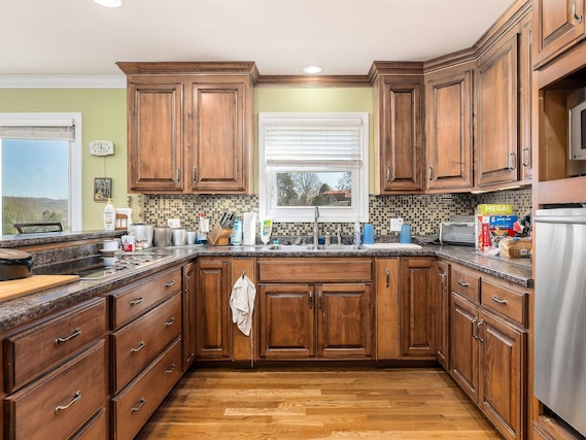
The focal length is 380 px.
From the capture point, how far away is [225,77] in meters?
3.16

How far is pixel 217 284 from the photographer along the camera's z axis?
2.80m

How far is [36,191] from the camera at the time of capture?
370cm

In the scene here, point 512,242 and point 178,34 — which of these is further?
point 178,34

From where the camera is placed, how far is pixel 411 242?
130 inches

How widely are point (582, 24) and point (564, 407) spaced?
136 centimetres

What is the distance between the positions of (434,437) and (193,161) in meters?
2.56

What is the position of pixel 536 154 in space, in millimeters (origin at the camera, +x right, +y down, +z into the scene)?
(1015, -275, 1552)

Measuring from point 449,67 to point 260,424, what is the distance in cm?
284

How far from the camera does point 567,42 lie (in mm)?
1351

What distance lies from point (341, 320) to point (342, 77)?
2104 mm

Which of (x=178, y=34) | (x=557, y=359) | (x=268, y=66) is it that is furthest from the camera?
(x=268, y=66)

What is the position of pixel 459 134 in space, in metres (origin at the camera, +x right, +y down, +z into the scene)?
(1.29, -0.66, 2.89)

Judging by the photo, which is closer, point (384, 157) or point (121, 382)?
point (121, 382)

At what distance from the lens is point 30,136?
11.9ft

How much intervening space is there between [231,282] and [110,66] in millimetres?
2152

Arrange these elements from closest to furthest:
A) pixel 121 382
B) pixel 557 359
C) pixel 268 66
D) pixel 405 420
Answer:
pixel 557 359, pixel 121 382, pixel 405 420, pixel 268 66

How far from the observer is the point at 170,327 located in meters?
2.30

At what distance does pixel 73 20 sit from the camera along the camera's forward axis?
100 inches

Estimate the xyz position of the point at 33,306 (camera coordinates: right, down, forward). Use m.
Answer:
(-0.75, 0.25, 1.13)

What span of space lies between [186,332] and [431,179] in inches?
86.3

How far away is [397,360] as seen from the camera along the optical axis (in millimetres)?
2788

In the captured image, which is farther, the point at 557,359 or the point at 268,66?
the point at 268,66
